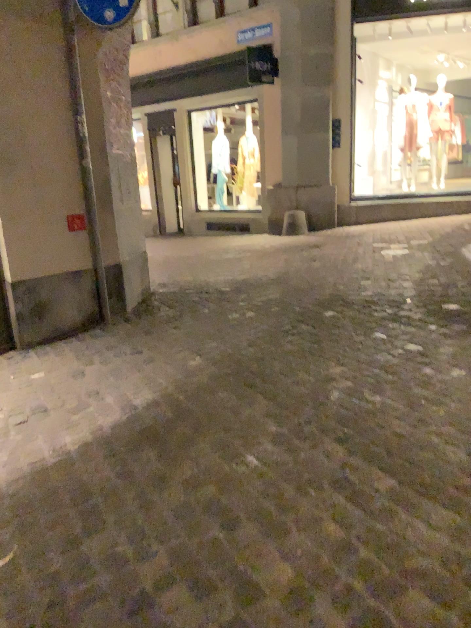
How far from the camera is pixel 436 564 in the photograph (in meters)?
1.60

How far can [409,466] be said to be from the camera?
204cm

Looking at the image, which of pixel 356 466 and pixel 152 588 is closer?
pixel 152 588

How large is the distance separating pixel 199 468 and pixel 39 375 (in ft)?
5.71

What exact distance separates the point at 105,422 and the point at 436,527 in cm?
169

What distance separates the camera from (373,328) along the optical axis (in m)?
3.43

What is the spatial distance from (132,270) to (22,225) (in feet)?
3.68

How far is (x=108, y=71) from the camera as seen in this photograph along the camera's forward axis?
13.6ft

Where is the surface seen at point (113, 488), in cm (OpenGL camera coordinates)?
(-51, -76, -218)

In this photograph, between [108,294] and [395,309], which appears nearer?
[395,309]

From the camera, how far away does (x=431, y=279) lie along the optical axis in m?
4.13

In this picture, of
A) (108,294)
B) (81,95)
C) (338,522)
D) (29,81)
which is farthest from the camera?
(108,294)

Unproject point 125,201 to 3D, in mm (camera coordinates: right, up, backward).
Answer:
(-949, 919, -4523)

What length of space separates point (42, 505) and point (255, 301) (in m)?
2.49

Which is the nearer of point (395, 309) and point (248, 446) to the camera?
point (248, 446)

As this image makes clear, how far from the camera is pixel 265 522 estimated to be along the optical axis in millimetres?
1859

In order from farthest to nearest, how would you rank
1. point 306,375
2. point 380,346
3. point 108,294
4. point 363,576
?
point 108,294, point 380,346, point 306,375, point 363,576

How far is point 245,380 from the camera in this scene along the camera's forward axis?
2949mm

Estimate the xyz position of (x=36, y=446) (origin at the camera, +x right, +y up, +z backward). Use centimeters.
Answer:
(-99, -70, -262)

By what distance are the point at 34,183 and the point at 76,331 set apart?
3.85ft

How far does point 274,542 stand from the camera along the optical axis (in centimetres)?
176

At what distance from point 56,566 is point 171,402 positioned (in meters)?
1.14

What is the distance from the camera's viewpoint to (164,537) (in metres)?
1.85
